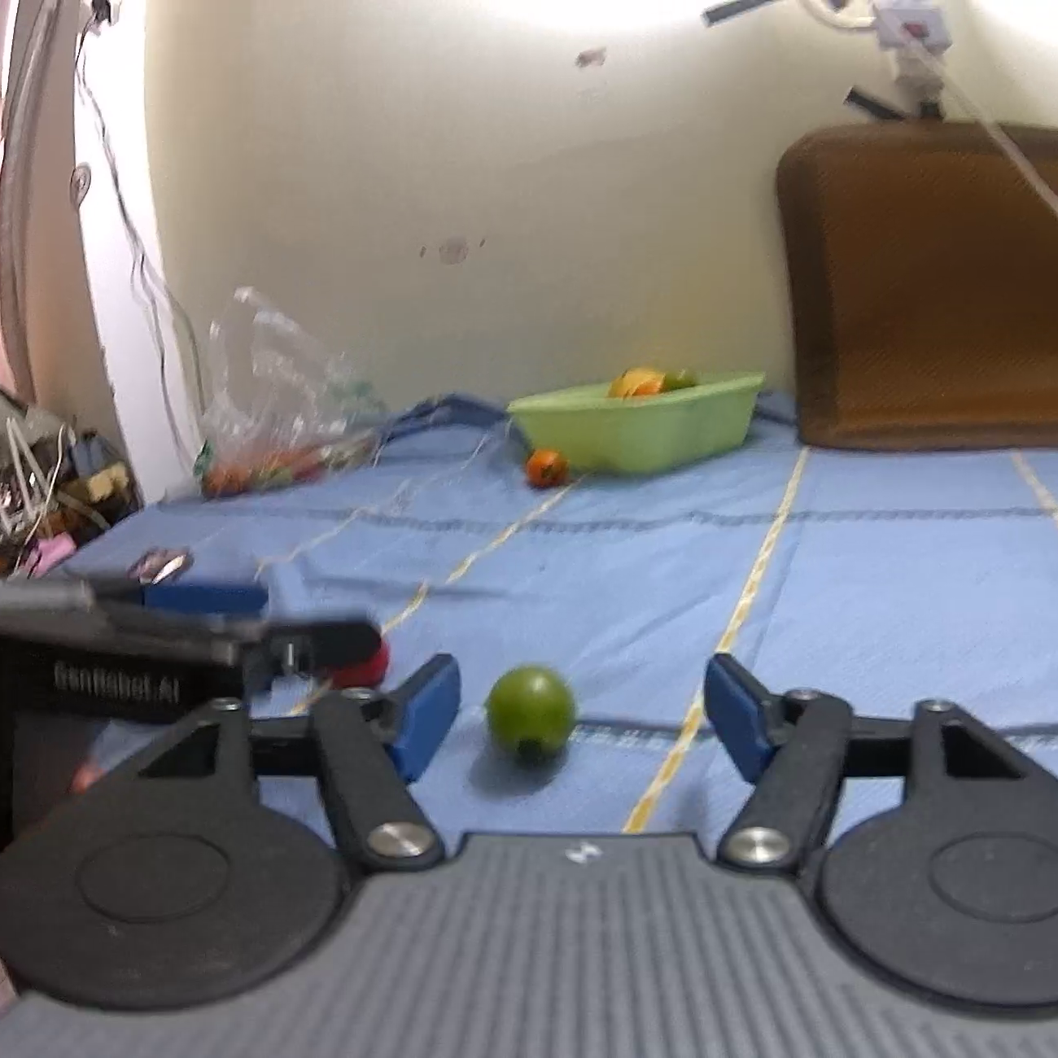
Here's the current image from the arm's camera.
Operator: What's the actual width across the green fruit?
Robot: Looks like 0.028 metres.
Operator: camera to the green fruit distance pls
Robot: 0.168 metres or so.
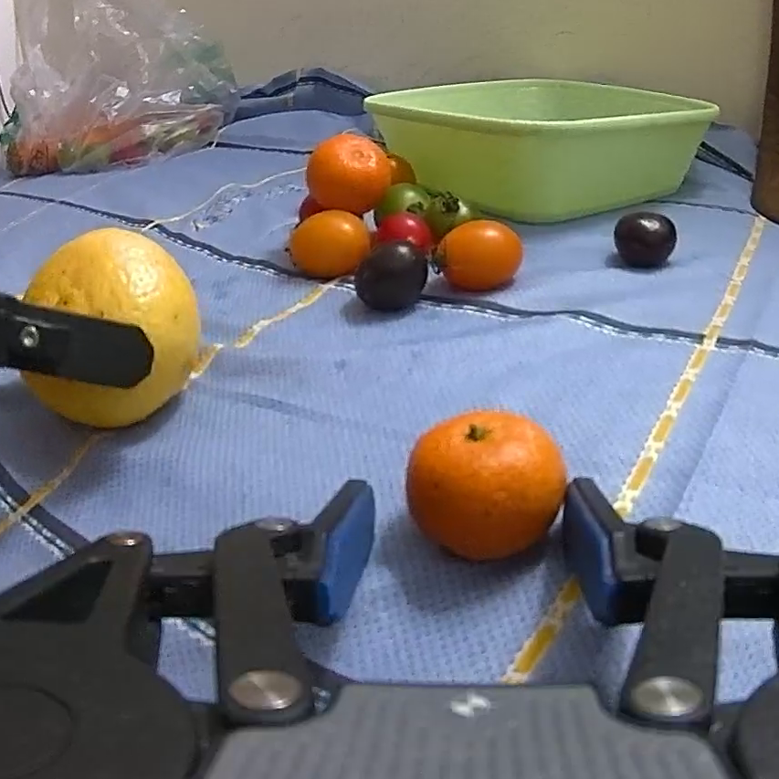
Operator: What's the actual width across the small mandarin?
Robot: Looks like 0.032 metres.
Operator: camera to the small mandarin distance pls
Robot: 0.124 metres or so.
